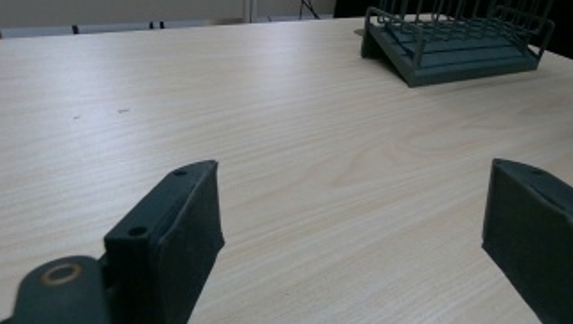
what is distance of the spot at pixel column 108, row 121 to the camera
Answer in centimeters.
Close to 30.5cm.

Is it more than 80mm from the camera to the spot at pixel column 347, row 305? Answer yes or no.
yes

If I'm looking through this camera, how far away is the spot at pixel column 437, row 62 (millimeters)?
426mm, roughly.

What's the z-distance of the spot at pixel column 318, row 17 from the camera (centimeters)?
Looks like 190.4cm.

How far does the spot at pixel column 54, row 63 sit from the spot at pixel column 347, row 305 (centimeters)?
Roughly 35.5cm in a straight line.

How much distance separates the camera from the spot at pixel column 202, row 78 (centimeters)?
38.5cm.

